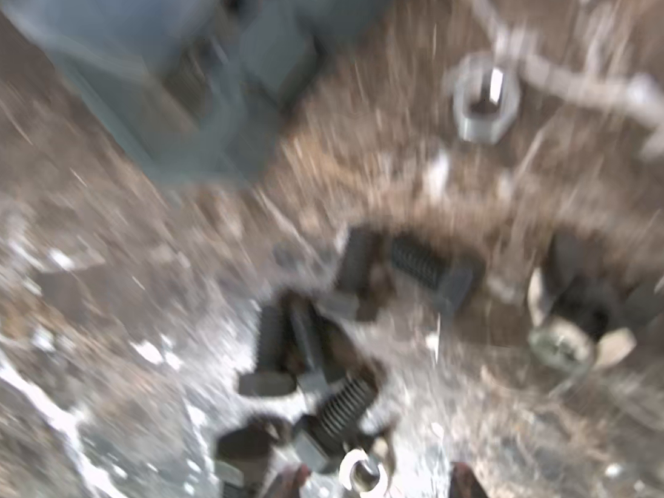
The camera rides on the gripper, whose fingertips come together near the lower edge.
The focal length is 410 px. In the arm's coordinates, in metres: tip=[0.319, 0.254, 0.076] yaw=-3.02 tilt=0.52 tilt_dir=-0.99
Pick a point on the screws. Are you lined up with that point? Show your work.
Screws: pixel (340, 410)
Where the gripper would land: (415, 399)
Gap right in the picture ≈ -0.026 m
Gap up in the picture ≈ -0.002 m
Picture right, in the arm's axes = (cos(yaw), sin(yaw)) = (cos(-3.02), sin(-3.02)) = (-0.993, -0.121)
Picture up, in the arm's axes = (-sin(yaw), cos(yaw)) = (0.121, -0.993)
Move = gap right × picture right + gap up × picture up = -0.026 × (-0.993, -0.121) + (-0.002) × (0.121, -0.993) = (0.026, 0.005) m
Target = tip + move = (0.319, 0.254) + (0.026, 0.005) = (0.345, 0.259) m
Distance to move = √(0.026² + 0.005²) = 0.026 m
Lined up (within 0.02 m)? 0.026 ≥ 0.02, so no
